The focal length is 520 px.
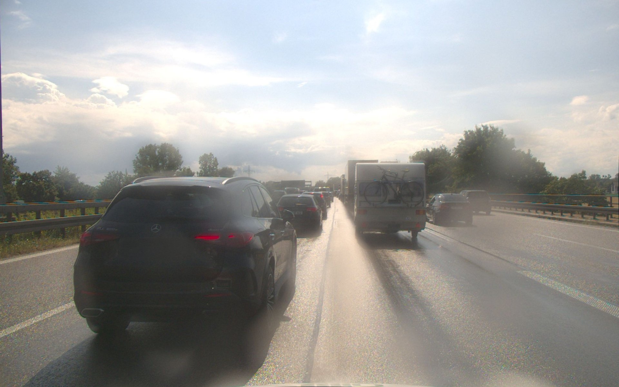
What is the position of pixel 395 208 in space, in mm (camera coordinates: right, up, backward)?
(2445, -536, -15825)

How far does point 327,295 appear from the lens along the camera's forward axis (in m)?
7.57

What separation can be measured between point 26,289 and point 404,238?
11.5 meters

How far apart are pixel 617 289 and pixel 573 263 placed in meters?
2.90

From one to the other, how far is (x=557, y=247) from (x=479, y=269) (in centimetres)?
518

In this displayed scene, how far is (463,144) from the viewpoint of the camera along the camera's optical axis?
63780mm

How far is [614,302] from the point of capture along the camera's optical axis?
715 centimetres

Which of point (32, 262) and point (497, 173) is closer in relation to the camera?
point (32, 262)

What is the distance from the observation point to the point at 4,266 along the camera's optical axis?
36.2 ft

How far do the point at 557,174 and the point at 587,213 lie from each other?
33624 mm

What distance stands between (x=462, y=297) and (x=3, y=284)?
24.5 feet

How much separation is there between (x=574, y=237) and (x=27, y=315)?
16.2m

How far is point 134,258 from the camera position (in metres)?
4.66

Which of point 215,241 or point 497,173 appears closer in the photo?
point 215,241

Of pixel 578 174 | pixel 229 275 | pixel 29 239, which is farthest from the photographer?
pixel 578 174

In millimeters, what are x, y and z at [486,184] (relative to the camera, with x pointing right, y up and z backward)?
(21462, 682, -65217)

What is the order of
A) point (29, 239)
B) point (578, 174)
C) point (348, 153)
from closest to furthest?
point (29, 239)
point (348, 153)
point (578, 174)

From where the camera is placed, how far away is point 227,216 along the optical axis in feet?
15.8

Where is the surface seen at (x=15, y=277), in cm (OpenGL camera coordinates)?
(-537, -149, -935)

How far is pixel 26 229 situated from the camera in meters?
13.9

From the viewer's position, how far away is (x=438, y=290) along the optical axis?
8.18 meters

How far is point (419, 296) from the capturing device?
7.54m

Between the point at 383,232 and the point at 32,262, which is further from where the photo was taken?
the point at 383,232
